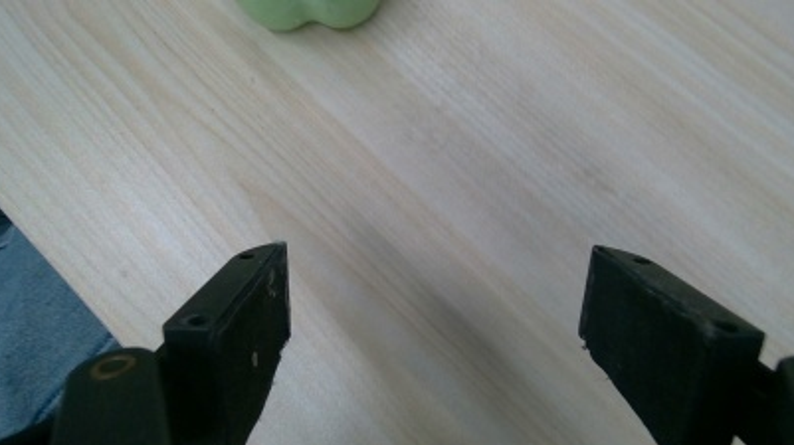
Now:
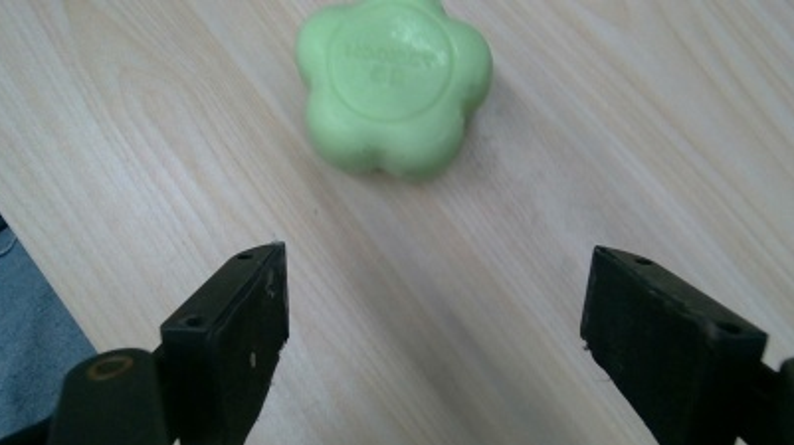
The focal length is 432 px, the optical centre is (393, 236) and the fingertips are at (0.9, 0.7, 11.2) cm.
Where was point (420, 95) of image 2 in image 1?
out of view
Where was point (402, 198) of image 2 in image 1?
[341, 52]
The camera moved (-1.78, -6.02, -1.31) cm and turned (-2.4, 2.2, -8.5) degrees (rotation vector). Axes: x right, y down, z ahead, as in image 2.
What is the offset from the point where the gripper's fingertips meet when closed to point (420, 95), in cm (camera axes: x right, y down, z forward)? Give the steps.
In image 1: out of view, so can't triangulate
Depth by eye ≈ 12.8 cm
Right of the camera = (x - centre x) * depth / focal length = (420 - 393) * 12.8 / 432 = 0.8 cm
Down from the camera = (y - centre y) * depth / focal length = (95 - 236) * 12.8 / 432 = -4.2 cm
Offset = (right, down, depth) - fingertips = (0.8, -4.2, 12.8) - (0.9, 0.7, 11.2) = (-0.1, -4.9, 1.6) cm
Between the fingers? no
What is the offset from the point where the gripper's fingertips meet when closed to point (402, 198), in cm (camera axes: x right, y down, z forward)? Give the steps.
In image 1: (341, 52)
Lens distortion: small
With the camera's turn undone = (341, 52) rotated by (2.4, -2.2, 8.5) degrees = (353, 22)
Parallax in y = 22 - 198 = -176 px
Pixels from centre = 22 - 236 = -214 px
Depth = (focal length * move down - pixels from centre * move ahead) / parallax = (432 * (-6.02) - (-214) * (-1.31)) / (-176) = (-2600.64 - 280.34) / (-176) = -2880.98 / (-176) = 16.4 cm
Right of the camera = (x - centre x) * depth / focal length = (402 - 393) * 16.4 / 432 = 0.3 cm
Down from the camera = (y - centre y) * depth / focal length = (198 - 236) * 16.4 / 432 = -1.4 cm
Offset = (right, down, depth) - fingertips = (0.3, -1.4, 16.4) - (0.9, 0.7, 11.2) = (-0.6, -2.1, 5.2) cm
Between the fingers? no
